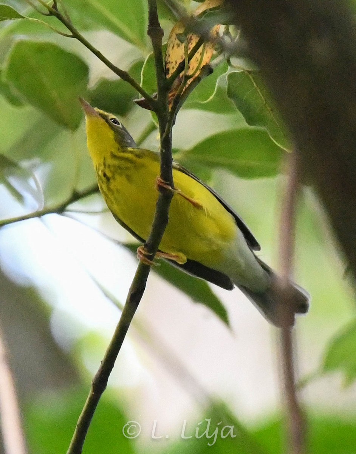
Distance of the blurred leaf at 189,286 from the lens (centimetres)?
36.6 centimeters
